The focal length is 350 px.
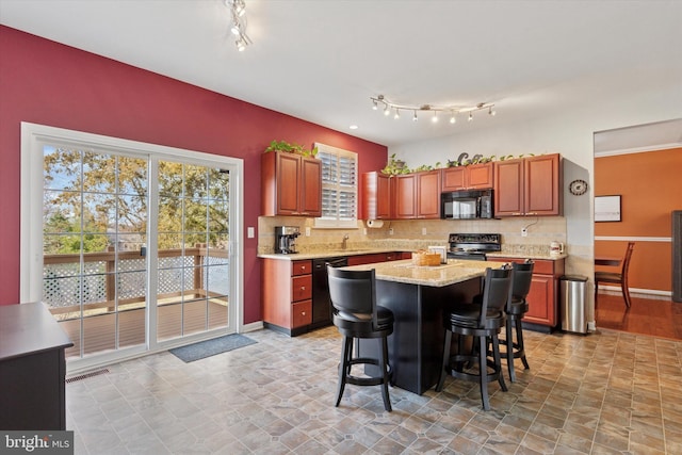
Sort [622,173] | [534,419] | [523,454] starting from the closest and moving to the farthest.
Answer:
[523,454]
[534,419]
[622,173]

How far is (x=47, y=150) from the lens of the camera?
2.96 m

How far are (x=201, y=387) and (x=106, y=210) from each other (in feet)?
6.17

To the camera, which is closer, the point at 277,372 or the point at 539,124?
the point at 277,372

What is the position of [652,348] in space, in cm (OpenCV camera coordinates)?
(331, 129, 370)

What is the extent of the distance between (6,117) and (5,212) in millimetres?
738

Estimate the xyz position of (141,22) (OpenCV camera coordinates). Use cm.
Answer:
(-153, -157, 267)

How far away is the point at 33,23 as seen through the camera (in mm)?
2680

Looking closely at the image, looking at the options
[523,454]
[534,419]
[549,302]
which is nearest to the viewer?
[523,454]

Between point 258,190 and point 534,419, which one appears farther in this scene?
point 258,190

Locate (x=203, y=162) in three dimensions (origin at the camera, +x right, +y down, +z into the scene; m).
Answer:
(-1.56, -0.74, 3.94)

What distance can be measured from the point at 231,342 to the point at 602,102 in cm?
527

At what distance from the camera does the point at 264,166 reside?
4441 millimetres

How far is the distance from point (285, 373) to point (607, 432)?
2345mm

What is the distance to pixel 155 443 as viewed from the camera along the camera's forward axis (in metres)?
2.06

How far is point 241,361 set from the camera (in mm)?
3340

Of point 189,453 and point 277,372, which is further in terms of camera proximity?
point 277,372

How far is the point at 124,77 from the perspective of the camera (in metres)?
3.30

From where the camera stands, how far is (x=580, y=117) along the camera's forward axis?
4570 mm

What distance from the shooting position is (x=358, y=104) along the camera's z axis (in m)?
4.41

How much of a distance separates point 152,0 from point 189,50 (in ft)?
2.18

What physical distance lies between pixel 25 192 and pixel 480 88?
4.40 meters

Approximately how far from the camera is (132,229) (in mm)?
3449
